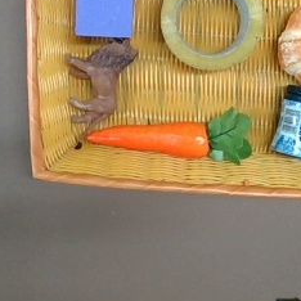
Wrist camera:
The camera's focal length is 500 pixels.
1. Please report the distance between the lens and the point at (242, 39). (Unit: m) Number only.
0.535
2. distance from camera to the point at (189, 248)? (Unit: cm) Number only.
62.0
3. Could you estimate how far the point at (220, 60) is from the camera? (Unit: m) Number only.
0.545
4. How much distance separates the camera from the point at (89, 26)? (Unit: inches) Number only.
20.4
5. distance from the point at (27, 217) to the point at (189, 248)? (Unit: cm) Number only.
20.3
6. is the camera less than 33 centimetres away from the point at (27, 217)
No
